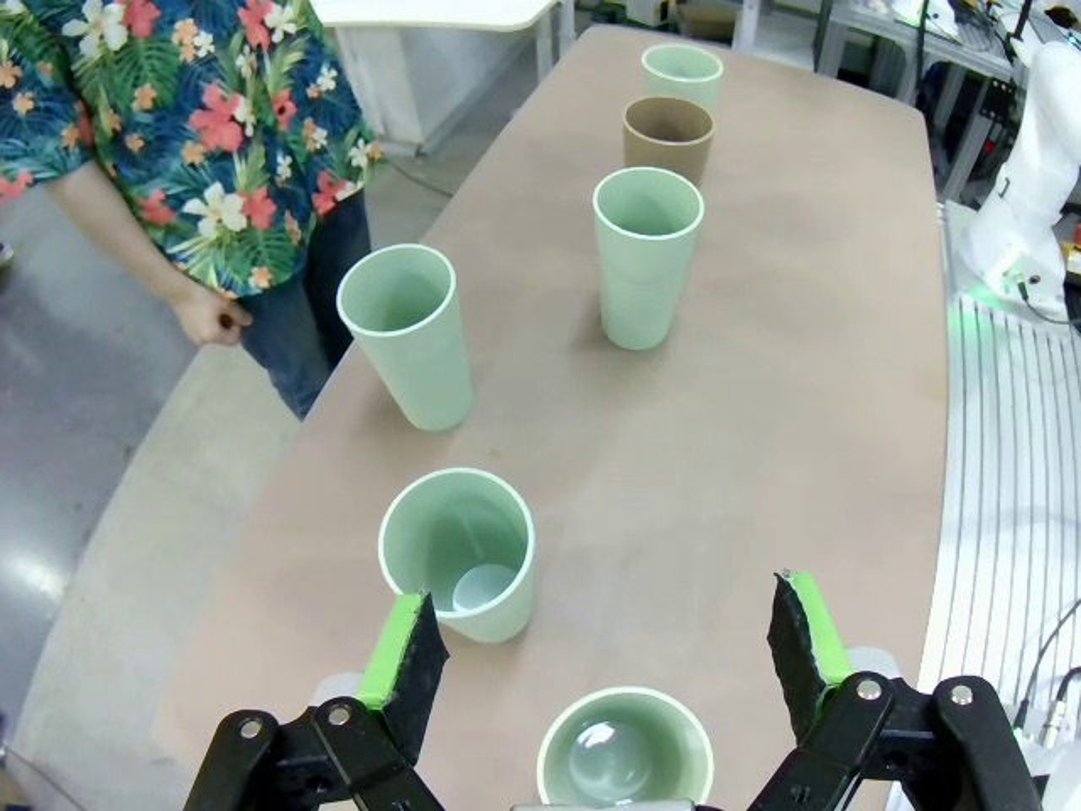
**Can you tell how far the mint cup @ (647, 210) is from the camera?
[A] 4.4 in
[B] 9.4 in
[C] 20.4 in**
C

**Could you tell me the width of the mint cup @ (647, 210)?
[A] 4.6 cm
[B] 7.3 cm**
B

